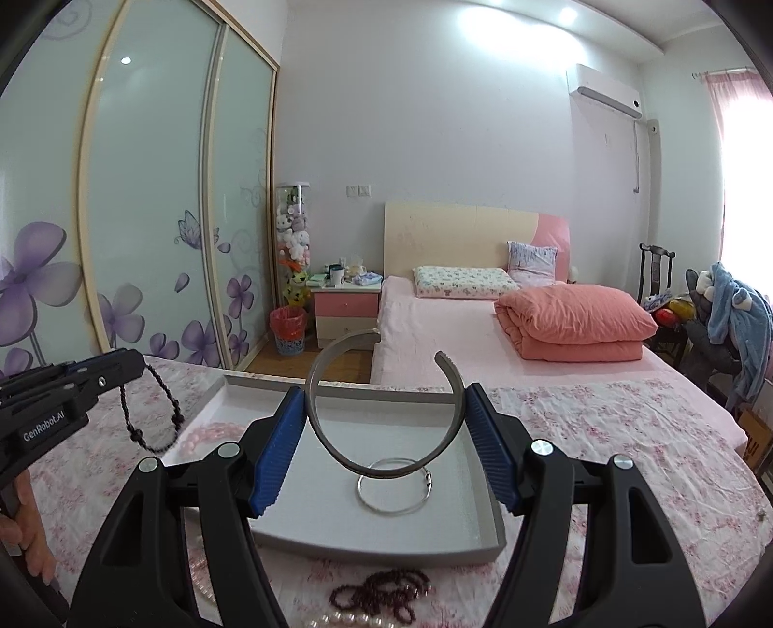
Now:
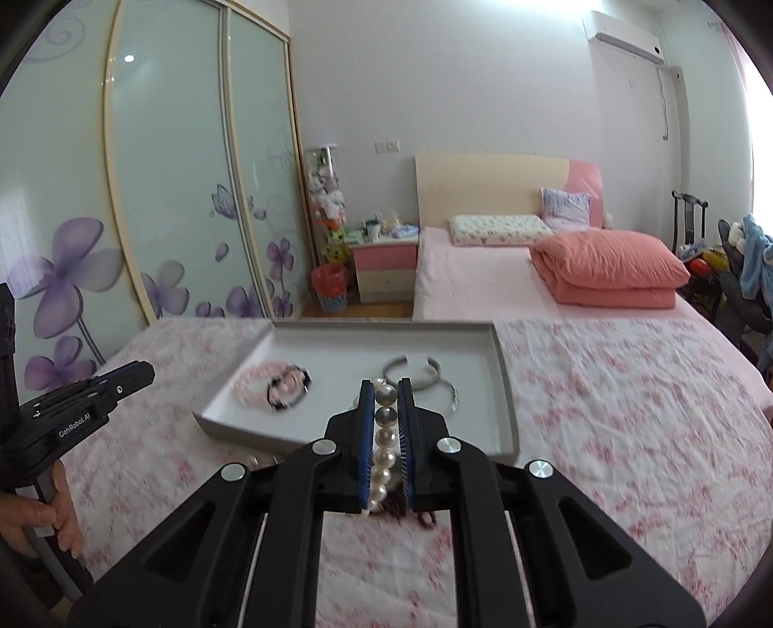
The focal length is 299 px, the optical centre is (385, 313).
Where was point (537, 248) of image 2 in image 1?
[502, 302]
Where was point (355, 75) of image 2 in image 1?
[336, 113]
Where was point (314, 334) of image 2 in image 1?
[270, 395]
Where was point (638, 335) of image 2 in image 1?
[616, 400]
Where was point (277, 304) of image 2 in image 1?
[233, 342]
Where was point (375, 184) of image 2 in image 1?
[342, 228]
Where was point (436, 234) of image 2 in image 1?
[400, 284]
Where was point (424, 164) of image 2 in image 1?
[393, 211]
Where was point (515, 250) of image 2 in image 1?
[479, 303]
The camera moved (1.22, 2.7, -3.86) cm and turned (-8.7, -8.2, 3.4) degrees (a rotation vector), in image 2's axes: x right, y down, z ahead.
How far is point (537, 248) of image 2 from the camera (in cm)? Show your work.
Same point in image 1: (502, 302)
Lens distortion: too large to triangulate
Estimated depth ≈ 136.2 cm
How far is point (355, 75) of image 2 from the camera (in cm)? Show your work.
Same point in image 1: (336, 113)
Lens distortion: too large to triangulate
Estimated depth ≈ 170.9 cm
